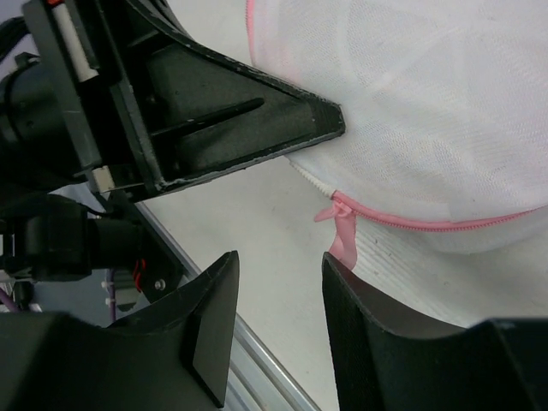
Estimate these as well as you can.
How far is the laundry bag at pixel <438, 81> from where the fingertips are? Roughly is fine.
around 9 centimeters
